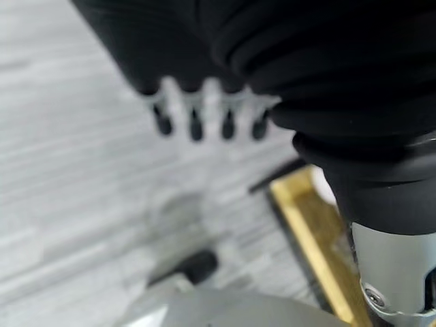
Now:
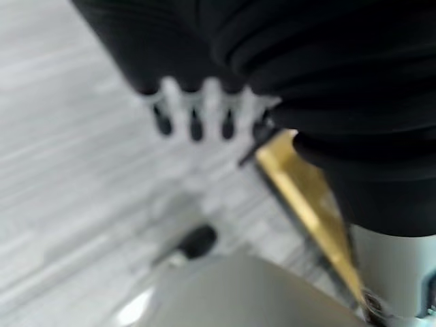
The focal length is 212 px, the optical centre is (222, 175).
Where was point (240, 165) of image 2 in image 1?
[251, 191]
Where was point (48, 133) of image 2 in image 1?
[71, 133]
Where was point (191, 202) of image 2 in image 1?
[196, 223]
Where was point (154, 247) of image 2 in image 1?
[152, 265]
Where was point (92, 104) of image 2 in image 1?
[118, 112]
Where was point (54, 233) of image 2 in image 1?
[57, 233]
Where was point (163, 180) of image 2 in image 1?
[172, 196]
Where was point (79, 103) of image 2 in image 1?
[106, 110]
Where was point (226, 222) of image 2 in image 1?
[229, 249]
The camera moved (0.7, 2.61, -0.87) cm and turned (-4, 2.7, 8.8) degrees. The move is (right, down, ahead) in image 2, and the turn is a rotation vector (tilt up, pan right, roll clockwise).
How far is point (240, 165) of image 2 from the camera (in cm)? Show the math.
In image 1: (251, 191)
Lens distortion: small
With the camera's turn undone = (251, 191) rotated by (4, -2.7, -8.8) degrees = (242, 172)
Parallax in y = 172 − 165 = 7 px, too small to triangulate
Depth ≈ 66.9 cm
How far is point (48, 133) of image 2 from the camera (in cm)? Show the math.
In image 1: (71, 133)
Lens distortion: small
With the camera's turn undone = (71, 133) rotated by (4, -2.7, -8.8) degrees = (47, 141)
Parallax in y = 141 − 133 = 8 px, too small to triangulate
Depth ≈ 58.5 cm
